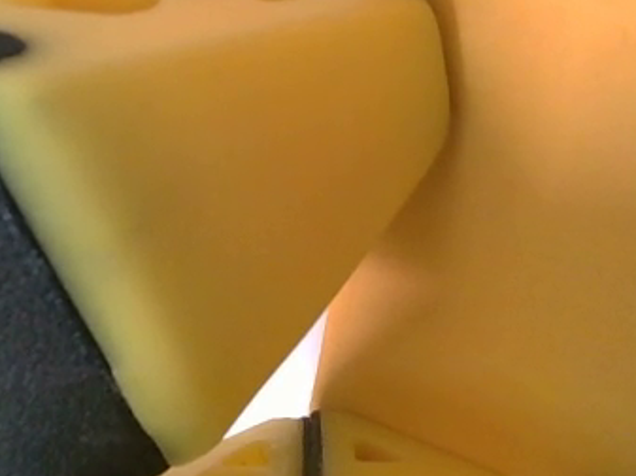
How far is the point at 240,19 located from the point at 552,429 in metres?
0.046

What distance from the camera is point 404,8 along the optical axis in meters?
0.059

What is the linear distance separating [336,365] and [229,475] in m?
0.018

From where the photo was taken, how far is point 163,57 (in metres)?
0.043

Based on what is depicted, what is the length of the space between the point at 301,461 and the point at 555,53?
0.048 meters

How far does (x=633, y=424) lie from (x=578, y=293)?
0.038ft

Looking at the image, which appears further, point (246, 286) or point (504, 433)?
point (504, 433)

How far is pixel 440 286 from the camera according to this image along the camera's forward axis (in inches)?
2.88

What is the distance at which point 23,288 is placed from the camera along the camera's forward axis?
1.76 inches

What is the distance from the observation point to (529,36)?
0.193 ft

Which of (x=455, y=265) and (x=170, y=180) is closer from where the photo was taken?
(x=170, y=180)

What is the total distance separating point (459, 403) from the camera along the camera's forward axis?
0.251ft

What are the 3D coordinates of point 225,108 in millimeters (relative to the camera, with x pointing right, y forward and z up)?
(-6, 47, 8)

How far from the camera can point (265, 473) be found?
77 millimetres

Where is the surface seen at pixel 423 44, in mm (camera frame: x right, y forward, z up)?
(9, 61, 16)

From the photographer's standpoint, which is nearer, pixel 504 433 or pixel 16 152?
pixel 16 152

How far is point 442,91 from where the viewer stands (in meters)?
0.065

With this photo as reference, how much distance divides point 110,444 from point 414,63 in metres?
0.038

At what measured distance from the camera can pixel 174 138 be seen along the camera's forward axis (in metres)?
0.044

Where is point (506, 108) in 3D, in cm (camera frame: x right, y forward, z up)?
(1.6, 6.2, 1.1)

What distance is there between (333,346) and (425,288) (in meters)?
0.017
